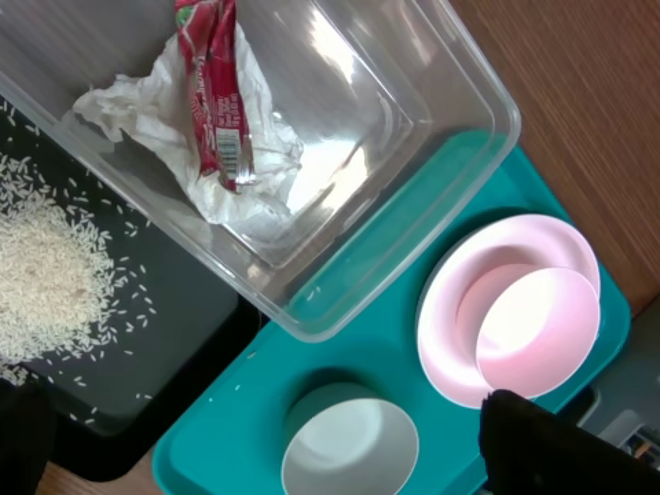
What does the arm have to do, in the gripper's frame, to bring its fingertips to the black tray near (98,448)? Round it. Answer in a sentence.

The displacement from the fingertips to the black tray in the end-effector frame is 14 cm to the left, 23 cm down and 18 cm forward.

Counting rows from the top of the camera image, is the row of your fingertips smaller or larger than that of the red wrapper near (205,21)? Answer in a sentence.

The row number is larger for the fingertips.

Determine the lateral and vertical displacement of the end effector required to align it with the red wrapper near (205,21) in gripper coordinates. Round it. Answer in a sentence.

The gripper should go 4 cm to the left and 8 cm up.

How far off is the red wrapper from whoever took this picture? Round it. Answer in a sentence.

The red wrapper has a depth from the camera of 27 cm.

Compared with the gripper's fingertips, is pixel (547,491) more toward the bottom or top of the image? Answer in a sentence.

Pixel (547,491) is closer to the bottom edge than the gripper's fingertips.

